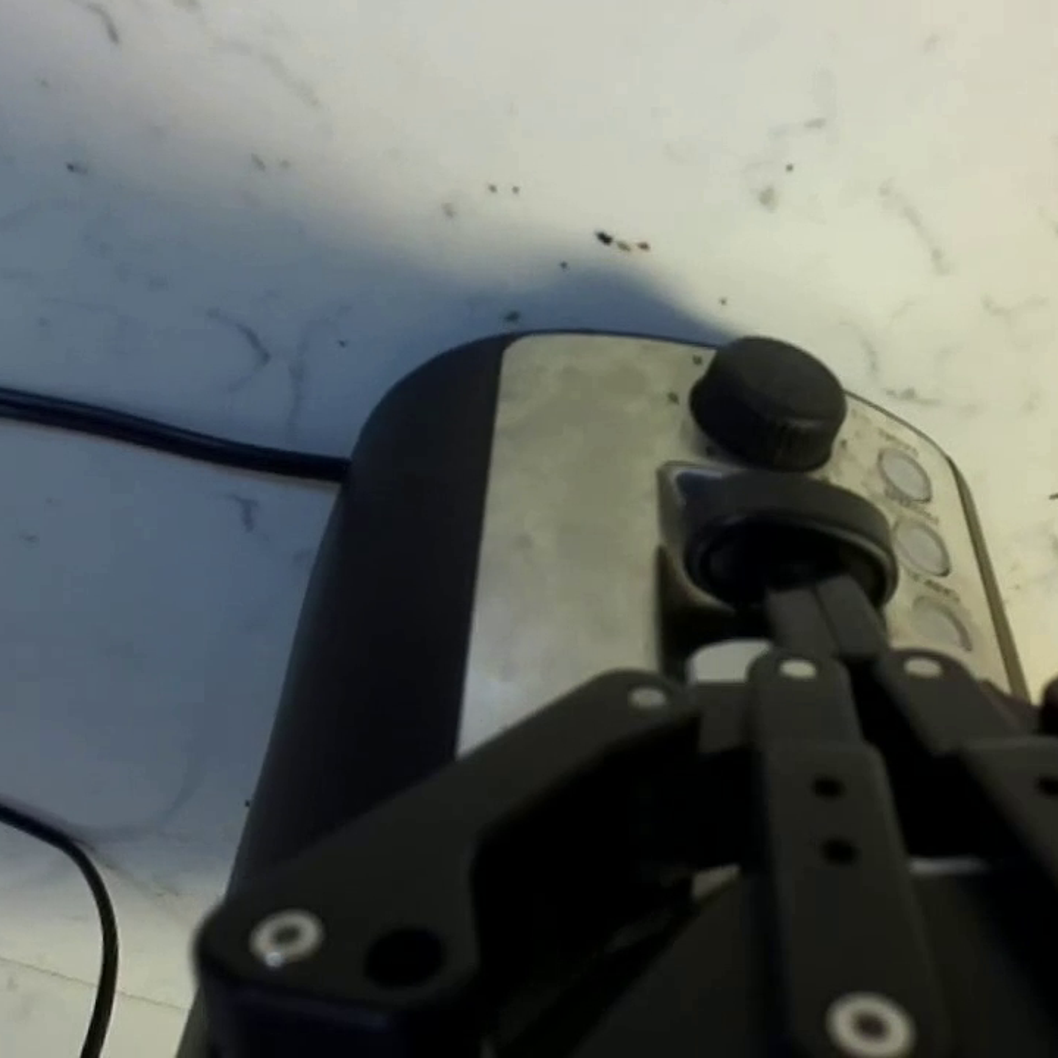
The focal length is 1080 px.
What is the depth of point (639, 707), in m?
0.121
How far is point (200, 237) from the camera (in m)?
0.227
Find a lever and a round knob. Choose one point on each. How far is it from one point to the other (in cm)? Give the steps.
Lever: at (794, 506), depth ≈ 18.4 cm
Round knob: at (769, 404), depth ≈ 20.1 cm
Offset across the image ≈ 1.9 cm
Depth offset = 20.1 - 18.4 = 1.7 cm
Total distance = √(offset across the image² + depth offset²) = √(1.9² + 1.7²) = 2.5 cm
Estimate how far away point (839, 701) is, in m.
0.120
